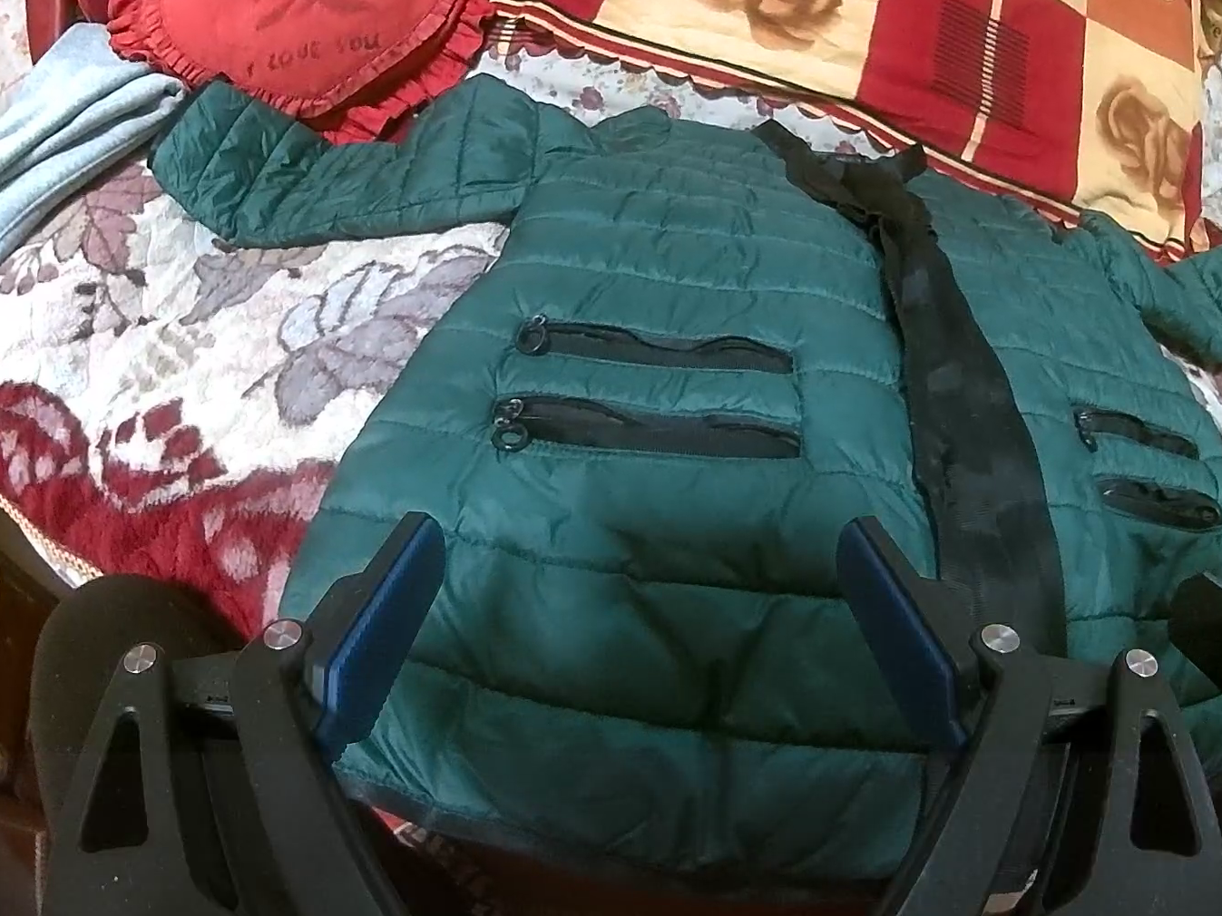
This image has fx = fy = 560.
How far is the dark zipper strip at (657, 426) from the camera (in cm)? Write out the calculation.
Real span ≈ 10.3 cm
Edge pixels: (493, 423), (788, 430)
Span in pixels = sqrt((788 - 493)^2 + (430 - 423)^2) = 295 px
Distance from the camera = focal length * real span / span in pixels = 560 * 10.3 / 295 = 19.6 cm
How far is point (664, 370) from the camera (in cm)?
21.2
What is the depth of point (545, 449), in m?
0.187
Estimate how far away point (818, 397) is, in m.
0.196
